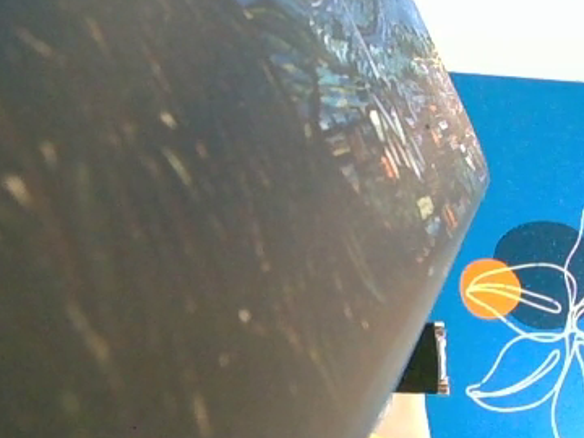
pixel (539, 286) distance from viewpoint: 68.4 centimetres
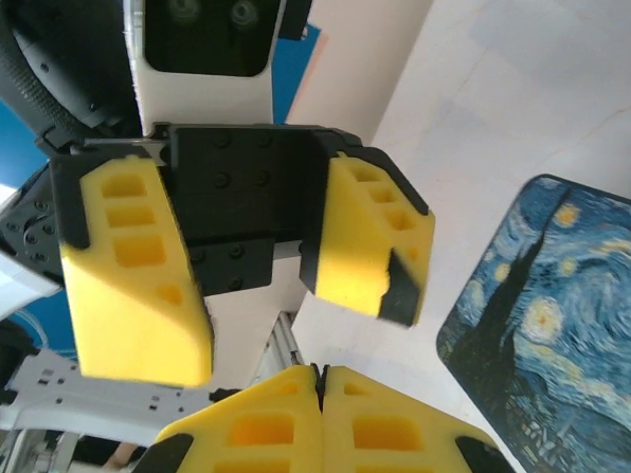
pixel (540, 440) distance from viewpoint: 18.6 centimetres
